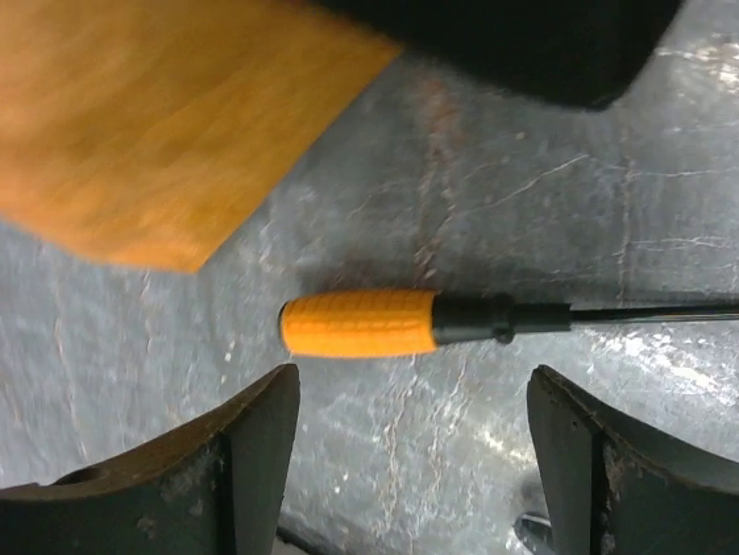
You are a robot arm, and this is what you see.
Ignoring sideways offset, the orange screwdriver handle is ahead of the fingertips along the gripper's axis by 2.3 cm.
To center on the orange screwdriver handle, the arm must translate left.
